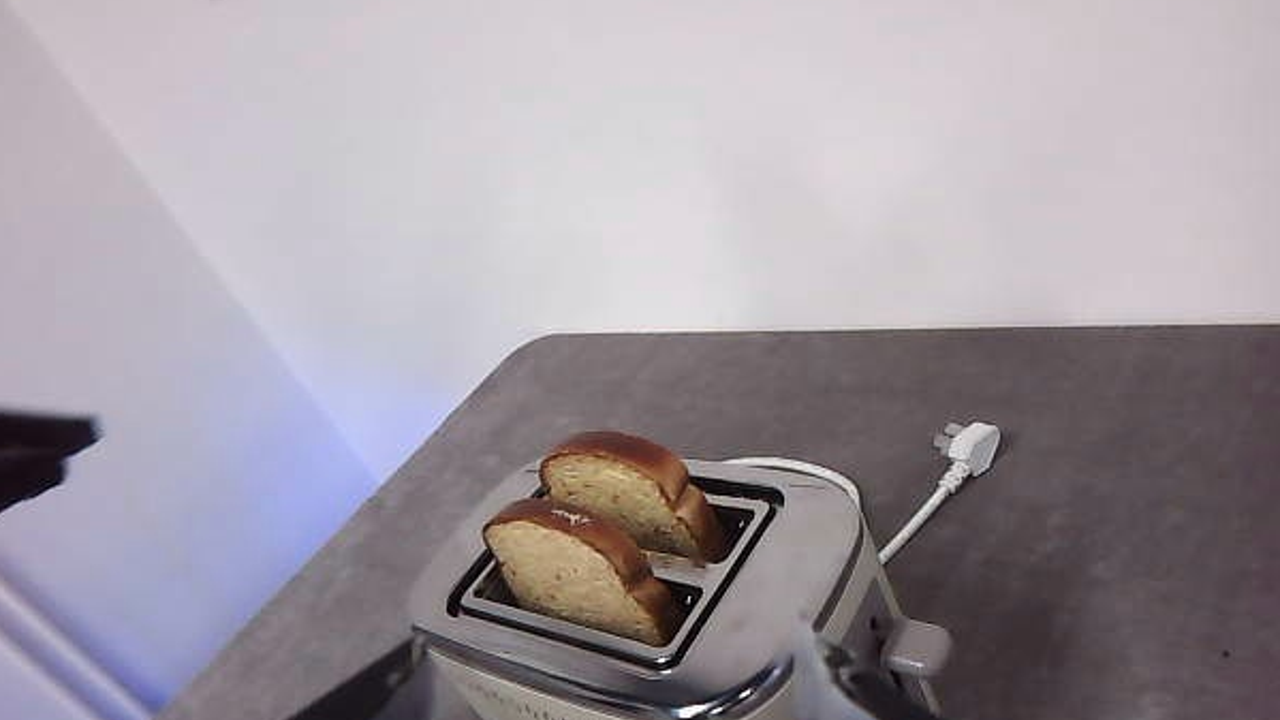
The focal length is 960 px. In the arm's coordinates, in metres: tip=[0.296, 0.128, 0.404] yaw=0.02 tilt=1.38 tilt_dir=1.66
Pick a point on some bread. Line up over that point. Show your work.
Bread: at (571, 565)
Going straight down, the gripper lands: below the picture
Gap right in the picture ≈ -0.087 m
Gap up in the picture ≈ 0.264 m
Picture right, in the arm's axes = (cos(yaw), sin(yaw)) = (cos(0.02), sin(0.02)) = (1.000, 0.020)
Picture up, in the arm's axes = (-sin(yaw), cos(yaw)) = (-0.020, 1.000)
Move = gap right × picture right + gap up × picture up = -0.087 × (1.000, 0.020) + 0.264 × (-0.020, 1.000) = (-0.092, 0.262) m
Target = tip + move = (0.296, 0.128) + (-0.092, 0.262) = (0.204, 0.390) m
Length of the move = √((-0.092)² + 0.262²) = 0.278 m
Lined up already (within 0.02 m)? 0.278 ≥ 0.02, so no
